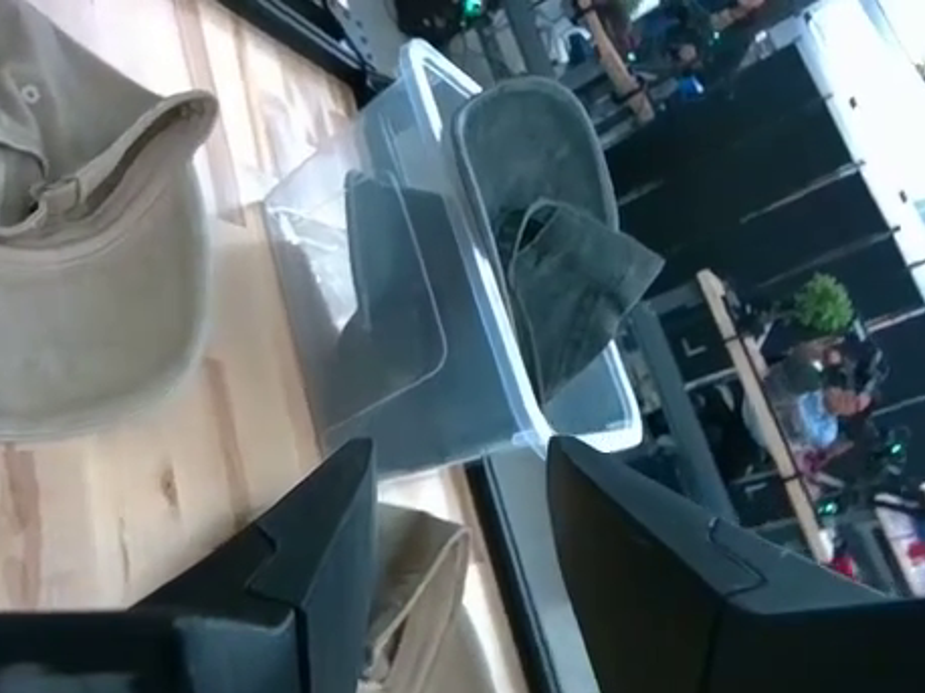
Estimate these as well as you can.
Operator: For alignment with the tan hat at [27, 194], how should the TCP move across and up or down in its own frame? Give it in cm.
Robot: left: 18.2 / up: 2.3
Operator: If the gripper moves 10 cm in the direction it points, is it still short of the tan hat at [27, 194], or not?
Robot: yes
